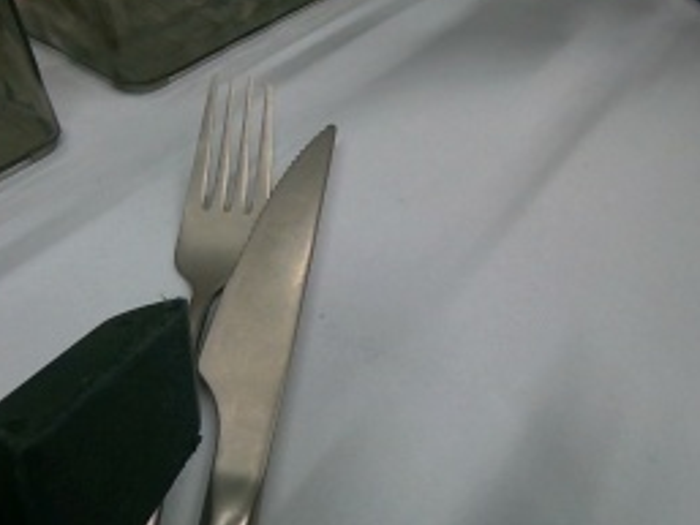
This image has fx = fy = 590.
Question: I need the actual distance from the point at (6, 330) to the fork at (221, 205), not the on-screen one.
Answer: 6.3 centimeters

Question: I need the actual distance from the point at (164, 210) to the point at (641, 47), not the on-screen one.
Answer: 22.9 centimeters

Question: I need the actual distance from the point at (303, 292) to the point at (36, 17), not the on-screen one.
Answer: 14.6 centimeters

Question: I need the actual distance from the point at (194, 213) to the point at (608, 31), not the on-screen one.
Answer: 22.0 centimeters

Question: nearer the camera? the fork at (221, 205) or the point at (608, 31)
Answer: the fork at (221, 205)

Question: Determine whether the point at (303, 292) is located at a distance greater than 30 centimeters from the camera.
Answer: no

